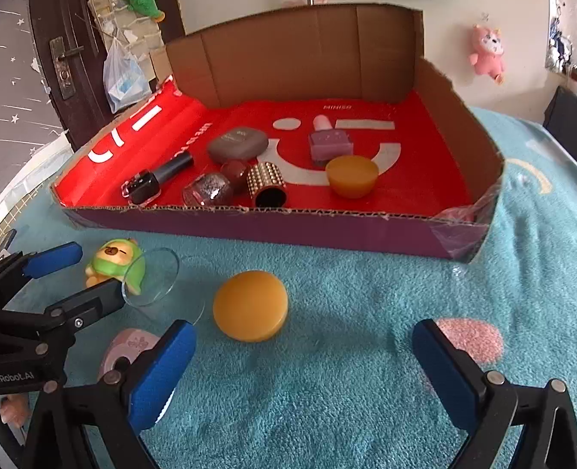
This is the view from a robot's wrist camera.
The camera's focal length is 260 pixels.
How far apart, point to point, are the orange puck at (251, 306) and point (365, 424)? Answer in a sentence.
They're about 0.075m apart.

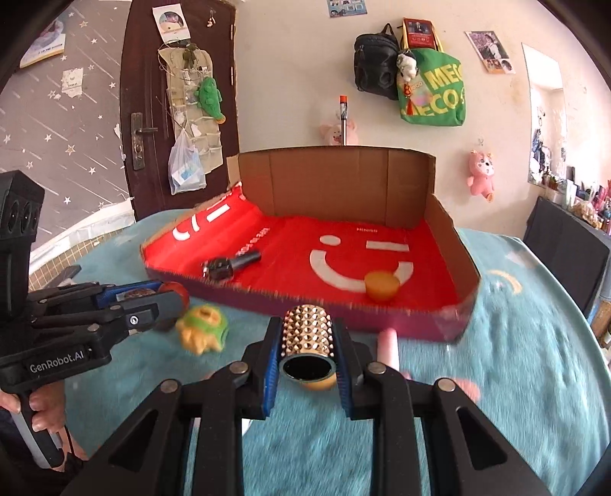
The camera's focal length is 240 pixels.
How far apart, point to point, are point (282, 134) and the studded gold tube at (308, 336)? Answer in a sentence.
They're about 1.373m apart.

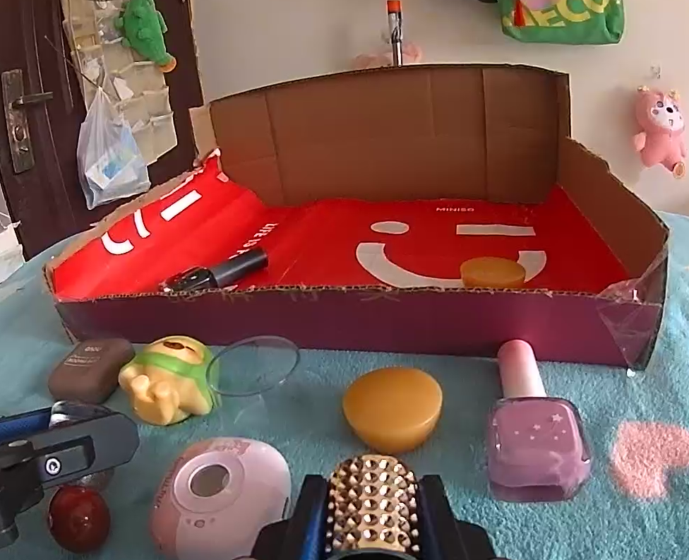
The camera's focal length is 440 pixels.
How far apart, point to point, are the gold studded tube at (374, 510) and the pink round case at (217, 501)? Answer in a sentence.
They're about 0.052m apart.

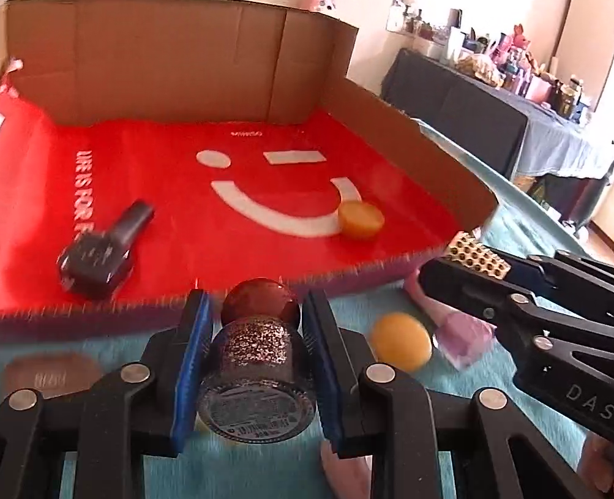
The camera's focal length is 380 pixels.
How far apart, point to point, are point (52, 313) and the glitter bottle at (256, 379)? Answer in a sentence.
They're about 0.098m apart.

